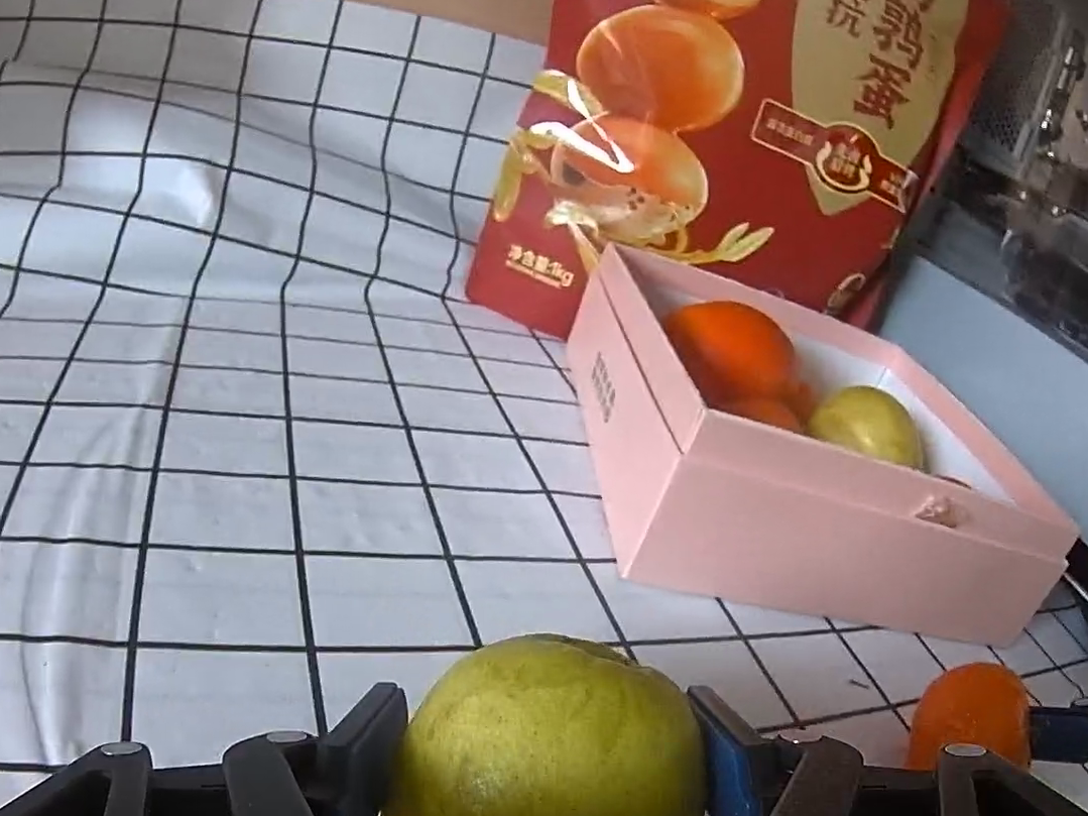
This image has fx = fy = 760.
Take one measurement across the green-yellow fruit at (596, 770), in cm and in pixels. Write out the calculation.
Actual size ≈ 5.1 cm
Edges: (393, 772), (707, 770)
Apparent size = sqrt((707 - 393)^2 + (772 - 770)^2) = 314 px
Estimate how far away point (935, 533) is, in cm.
25.5
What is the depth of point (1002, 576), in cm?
27.2
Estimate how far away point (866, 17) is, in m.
0.326
